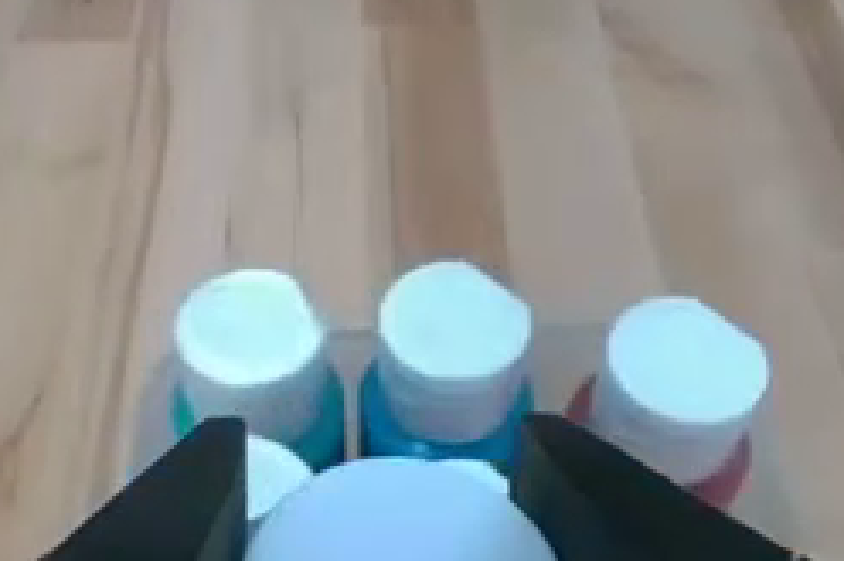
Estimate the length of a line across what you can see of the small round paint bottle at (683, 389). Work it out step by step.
True span ≈ 2.7 cm
Edge pixels: (606, 341), (750, 431)
Apparent span = √((750 − 606)² + (431 − 341)²) = 170 px
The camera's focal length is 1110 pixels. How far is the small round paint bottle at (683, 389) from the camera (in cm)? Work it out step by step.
Distance = focal length × true span ÷ apparent span = 1110 × 2.7 ÷ 170 = 17.6 cm
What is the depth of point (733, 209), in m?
0.345
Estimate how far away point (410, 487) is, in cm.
9.2
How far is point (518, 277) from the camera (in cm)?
33.2
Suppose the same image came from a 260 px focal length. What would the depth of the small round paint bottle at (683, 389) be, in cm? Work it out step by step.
Distance = focal length × true span ÷ apparent span = 260 × 2.7 ÷ 170 = 4.1 cm
